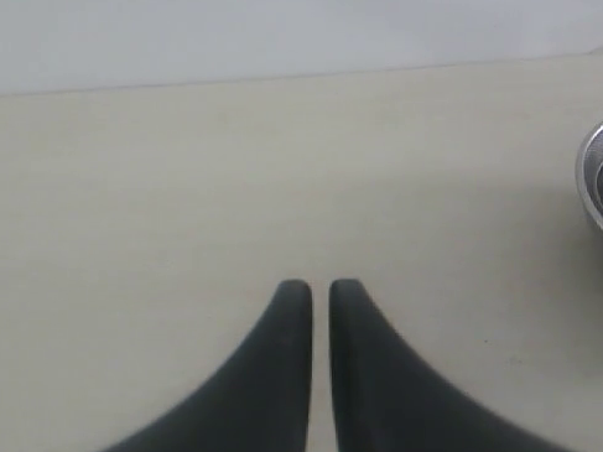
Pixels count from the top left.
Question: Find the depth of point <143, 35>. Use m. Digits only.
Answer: 0.644

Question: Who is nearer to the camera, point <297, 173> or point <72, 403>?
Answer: point <72, 403>

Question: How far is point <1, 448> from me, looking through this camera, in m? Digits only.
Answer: 0.419

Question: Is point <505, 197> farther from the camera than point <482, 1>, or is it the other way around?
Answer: point <482, 1>

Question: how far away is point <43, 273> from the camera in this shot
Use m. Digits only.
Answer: 0.517

